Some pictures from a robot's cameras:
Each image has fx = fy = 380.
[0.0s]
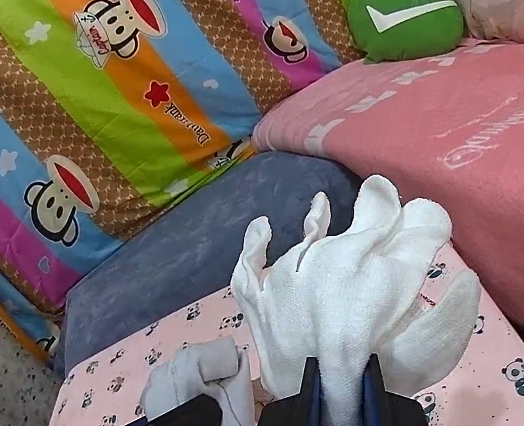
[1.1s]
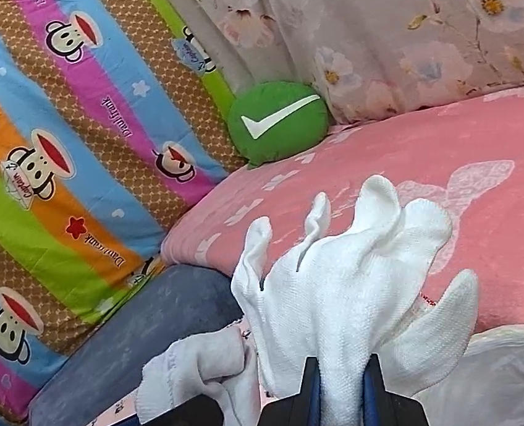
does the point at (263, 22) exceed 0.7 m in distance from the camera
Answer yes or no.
Yes
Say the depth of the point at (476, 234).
About 0.407 m
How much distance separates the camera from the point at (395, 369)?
About 0.111 m
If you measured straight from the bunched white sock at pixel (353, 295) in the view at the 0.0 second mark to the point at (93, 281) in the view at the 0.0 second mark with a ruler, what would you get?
About 0.915 m
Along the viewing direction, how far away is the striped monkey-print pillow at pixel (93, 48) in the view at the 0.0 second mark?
About 0.814 m
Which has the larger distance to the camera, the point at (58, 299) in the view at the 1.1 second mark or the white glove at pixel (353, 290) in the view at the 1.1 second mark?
The point at (58, 299) in the view at the 1.1 second mark
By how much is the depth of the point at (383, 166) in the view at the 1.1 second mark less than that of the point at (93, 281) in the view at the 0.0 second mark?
0.136 m
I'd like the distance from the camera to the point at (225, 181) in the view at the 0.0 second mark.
About 1.029 m
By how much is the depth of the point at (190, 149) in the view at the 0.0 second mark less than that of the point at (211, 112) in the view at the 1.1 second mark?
0.339 m
